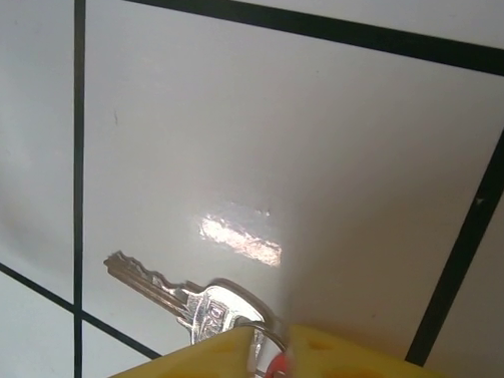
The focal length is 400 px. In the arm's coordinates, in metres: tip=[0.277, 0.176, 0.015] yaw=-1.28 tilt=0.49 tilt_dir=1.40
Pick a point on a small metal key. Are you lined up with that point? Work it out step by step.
Small metal key: at (209, 310)
Spot straight below the gripper: (281, 332)
Offset right in the image ≈ -0.022 m
Offset up in the image ≈ 0.001 m
Image right, in the arm's axes = (cos(yaw), sin(yaw)) = (cos(-1.28), sin(-1.28)) = (0.287, -0.958)
Image up, in the arm's axes = (-sin(yaw), cos(yaw)) = (0.958, 0.287)
Move = offset right · image right + offset up · image up = -0.022 · (0.287, -0.958) + 0.001 · (0.958, 0.287) = (-0.005, 0.021) m
New position = tip + move = (0.277, 0.176) + (-0.005, 0.021) = (0.272, 0.197) m
Length of the move = √((-0.005)² + 0.021²) = 0.022 m
Lined up (within 0.02 m)? 0.022 ≥ 0.02, so no
